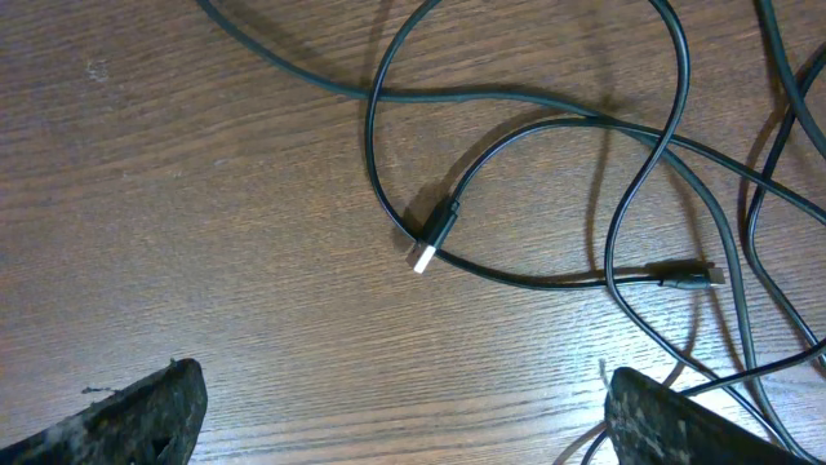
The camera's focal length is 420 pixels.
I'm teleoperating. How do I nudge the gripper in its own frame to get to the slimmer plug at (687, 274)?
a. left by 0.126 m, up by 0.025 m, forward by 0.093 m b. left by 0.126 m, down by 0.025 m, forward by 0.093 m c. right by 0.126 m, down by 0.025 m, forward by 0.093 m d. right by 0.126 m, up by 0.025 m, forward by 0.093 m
c
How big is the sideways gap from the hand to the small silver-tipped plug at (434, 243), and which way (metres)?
Right by 0.011 m
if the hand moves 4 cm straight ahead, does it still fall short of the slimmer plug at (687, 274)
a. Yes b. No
a
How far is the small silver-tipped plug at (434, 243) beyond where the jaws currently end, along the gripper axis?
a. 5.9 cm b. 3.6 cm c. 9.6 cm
c
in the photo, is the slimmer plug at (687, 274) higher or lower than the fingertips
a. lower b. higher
b
